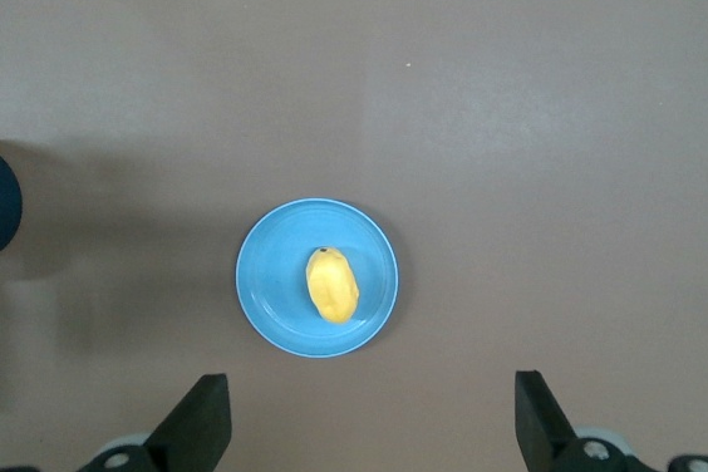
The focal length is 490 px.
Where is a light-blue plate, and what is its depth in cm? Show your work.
Position in the image: (283, 240)
Edges: (236, 278), (397, 278)
Size in the image = 397 - 236 = 161 px
True size ≈ 19.5 cm
Distance = focal length · true size / size in the image = 490 · 19.5 / 161 = 59.3 cm
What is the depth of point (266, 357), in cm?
61.7
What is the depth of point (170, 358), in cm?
61.7
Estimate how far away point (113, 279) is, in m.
0.609
